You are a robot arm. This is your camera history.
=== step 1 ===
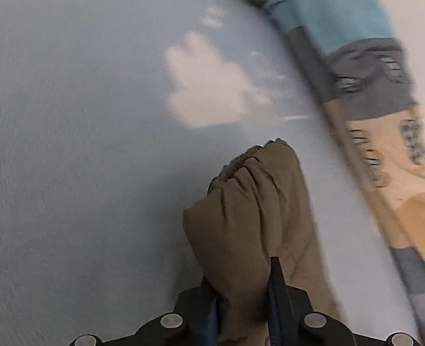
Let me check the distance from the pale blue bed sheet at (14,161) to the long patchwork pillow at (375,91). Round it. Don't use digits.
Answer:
forty-four centimetres
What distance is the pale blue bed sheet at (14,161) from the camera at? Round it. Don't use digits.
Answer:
twelve centimetres
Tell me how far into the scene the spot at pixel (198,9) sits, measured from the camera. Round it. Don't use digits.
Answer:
thirty-two centimetres
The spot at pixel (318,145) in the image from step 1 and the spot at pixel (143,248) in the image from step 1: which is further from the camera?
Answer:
the spot at pixel (318,145) in the image from step 1
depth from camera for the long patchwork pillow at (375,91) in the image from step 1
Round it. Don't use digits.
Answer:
thirty-six centimetres
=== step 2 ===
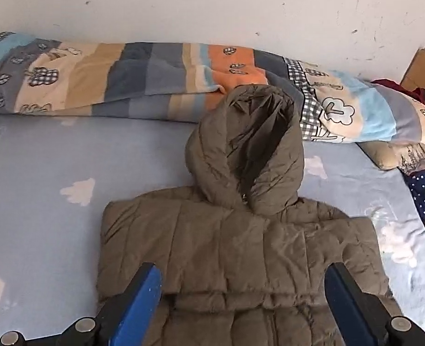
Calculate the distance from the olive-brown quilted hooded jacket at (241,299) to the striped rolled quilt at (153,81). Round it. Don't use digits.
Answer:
sixty centimetres
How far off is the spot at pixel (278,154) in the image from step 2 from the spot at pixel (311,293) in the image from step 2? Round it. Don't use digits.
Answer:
thirty-one centimetres
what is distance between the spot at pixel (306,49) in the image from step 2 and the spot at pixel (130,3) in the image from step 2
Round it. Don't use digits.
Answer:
seventy-five centimetres
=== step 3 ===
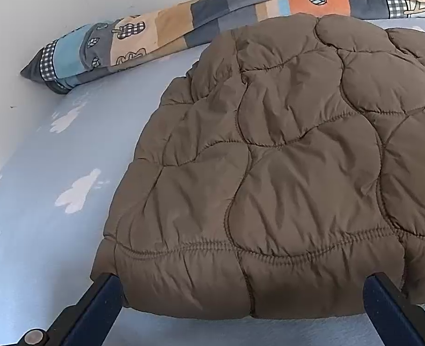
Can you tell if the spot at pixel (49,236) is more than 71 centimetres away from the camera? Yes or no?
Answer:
no
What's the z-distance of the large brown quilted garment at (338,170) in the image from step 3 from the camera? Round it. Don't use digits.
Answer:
seventeen centimetres
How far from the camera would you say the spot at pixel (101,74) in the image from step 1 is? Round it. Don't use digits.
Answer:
eighteen centimetres
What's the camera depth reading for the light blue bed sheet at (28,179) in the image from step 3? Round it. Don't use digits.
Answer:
fifty-four centimetres
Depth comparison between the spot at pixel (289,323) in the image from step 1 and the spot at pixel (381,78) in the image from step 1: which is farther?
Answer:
the spot at pixel (381,78) in the image from step 1
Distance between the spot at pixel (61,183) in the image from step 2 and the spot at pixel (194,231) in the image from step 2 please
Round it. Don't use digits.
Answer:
thirty-three centimetres
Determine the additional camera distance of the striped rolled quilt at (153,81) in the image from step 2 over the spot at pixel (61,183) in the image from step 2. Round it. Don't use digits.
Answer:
eighteen centimetres
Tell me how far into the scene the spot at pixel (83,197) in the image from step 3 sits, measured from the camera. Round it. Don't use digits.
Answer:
forty-two centimetres
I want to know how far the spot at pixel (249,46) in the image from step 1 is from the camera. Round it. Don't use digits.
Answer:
thirty-seven centimetres
